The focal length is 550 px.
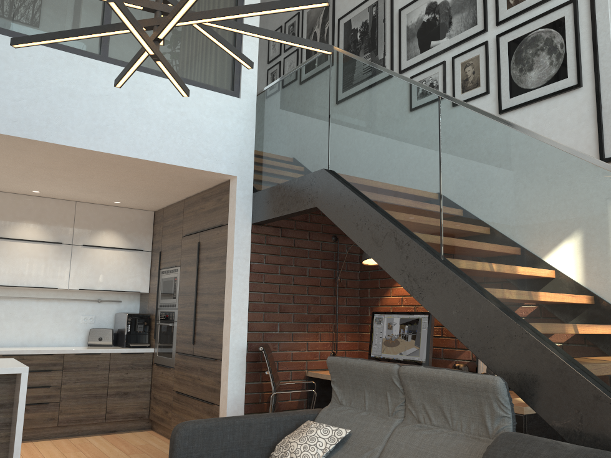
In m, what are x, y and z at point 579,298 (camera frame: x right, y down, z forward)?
(1.16, 0.30, 2.34)

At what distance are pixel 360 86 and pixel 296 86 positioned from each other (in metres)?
0.86

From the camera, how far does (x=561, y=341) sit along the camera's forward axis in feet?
7.81

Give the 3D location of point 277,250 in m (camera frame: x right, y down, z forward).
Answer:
(-0.24, 0.19, 4.88)

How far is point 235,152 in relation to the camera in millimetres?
4757

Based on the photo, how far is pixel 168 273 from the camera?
233 inches

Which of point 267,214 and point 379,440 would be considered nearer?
point 379,440

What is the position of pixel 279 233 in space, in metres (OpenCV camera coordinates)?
(-0.23, 0.04, 4.91)

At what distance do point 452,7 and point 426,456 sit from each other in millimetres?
3699

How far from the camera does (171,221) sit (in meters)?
5.95

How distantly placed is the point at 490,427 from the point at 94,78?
11.7 ft

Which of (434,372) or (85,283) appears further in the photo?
(85,283)

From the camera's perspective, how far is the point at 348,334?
5207mm

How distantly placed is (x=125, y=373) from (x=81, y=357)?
0.47 metres

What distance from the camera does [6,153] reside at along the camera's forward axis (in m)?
4.22

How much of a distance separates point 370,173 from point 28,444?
13.4 ft

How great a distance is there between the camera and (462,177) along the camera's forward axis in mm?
2938

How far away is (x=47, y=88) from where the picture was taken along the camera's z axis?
156 inches

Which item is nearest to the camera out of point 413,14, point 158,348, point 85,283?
point 413,14

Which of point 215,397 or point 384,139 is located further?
point 215,397

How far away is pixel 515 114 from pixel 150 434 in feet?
15.1

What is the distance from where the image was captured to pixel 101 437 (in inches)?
215

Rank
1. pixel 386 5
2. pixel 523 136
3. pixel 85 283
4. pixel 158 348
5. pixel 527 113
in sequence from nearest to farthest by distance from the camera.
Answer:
pixel 523 136 < pixel 527 113 < pixel 386 5 < pixel 85 283 < pixel 158 348
